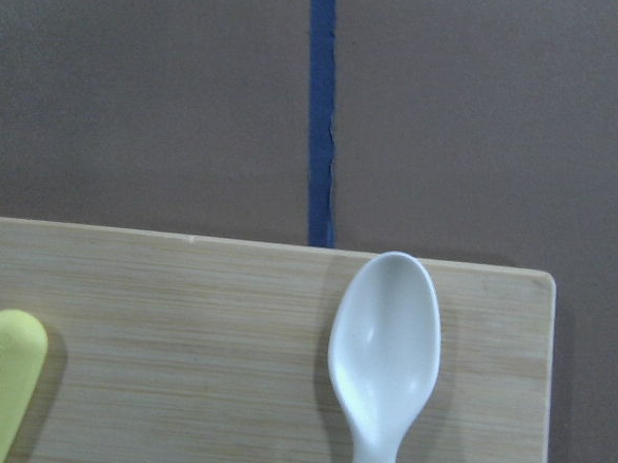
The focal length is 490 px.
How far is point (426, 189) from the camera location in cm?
17.7

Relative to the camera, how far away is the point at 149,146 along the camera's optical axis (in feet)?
0.590

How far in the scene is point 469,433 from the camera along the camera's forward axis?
15.1cm

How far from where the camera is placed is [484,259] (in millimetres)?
173

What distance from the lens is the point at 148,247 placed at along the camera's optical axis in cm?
15.9

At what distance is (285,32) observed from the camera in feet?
0.606

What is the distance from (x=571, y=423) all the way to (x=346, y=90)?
0.465 ft

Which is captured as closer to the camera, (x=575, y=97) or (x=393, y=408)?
(x=393, y=408)

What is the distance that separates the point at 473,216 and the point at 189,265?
0.328 ft

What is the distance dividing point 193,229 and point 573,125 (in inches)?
5.64

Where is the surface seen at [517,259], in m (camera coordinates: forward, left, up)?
(0.173, -0.074, -0.010)

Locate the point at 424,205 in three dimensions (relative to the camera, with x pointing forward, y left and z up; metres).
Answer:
(0.176, -0.042, 0.009)

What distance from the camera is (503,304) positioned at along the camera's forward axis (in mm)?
156

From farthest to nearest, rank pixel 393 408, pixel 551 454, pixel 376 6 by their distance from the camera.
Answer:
1. pixel 376 6
2. pixel 551 454
3. pixel 393 408

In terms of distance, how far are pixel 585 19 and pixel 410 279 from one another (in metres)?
0.125

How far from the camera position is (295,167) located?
0.584 ft

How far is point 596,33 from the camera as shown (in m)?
0.184

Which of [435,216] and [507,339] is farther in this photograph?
[435,216]

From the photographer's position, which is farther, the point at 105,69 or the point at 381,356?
the point at 105,69

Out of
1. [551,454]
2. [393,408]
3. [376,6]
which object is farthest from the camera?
[376,6]

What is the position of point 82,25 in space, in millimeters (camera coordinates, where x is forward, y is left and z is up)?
(186, 84, 77)

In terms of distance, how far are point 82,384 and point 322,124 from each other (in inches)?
4.65
